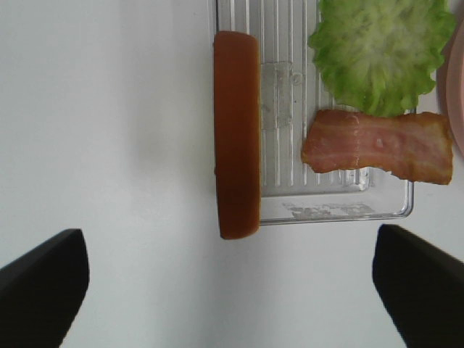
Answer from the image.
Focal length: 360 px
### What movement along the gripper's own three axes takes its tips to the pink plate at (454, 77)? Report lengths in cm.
It needs 17 centimeters right, 3 centimeters up and 17 centimeters forward.

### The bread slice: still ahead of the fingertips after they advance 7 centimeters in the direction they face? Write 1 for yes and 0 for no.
0

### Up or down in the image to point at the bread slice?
The gripper should go up.

